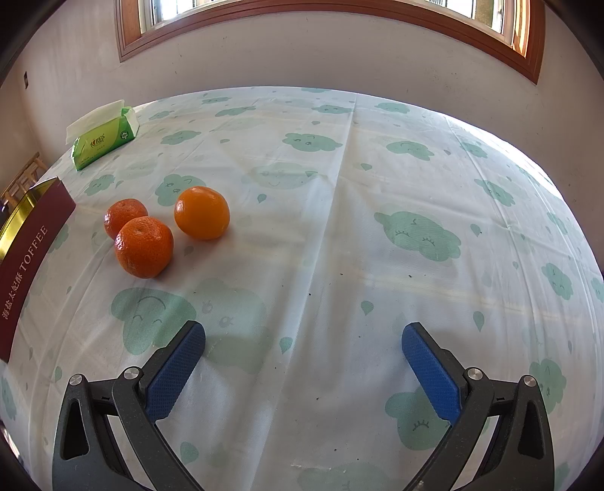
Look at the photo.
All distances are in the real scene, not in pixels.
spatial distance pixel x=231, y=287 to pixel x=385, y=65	693 mm
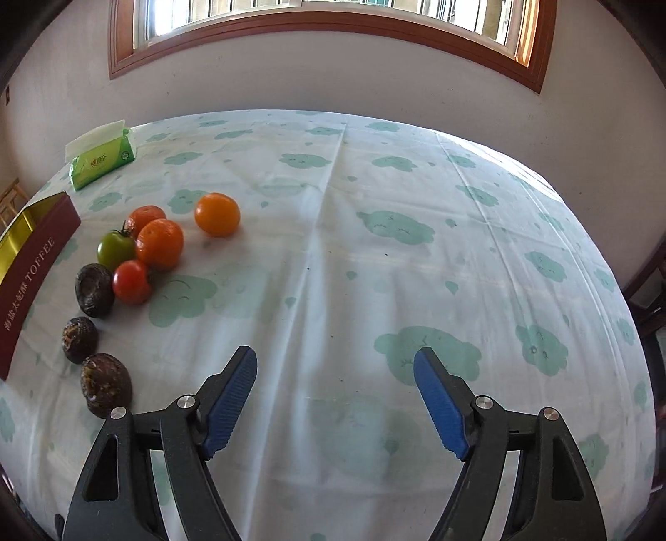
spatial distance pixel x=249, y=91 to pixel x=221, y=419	850 mm
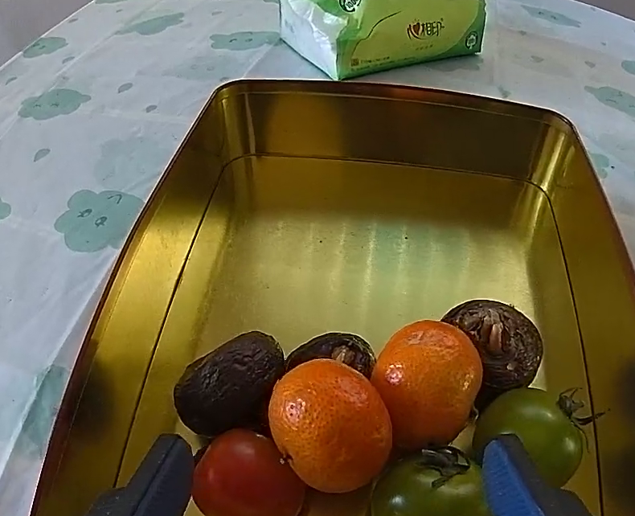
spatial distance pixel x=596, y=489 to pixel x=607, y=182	191 mm
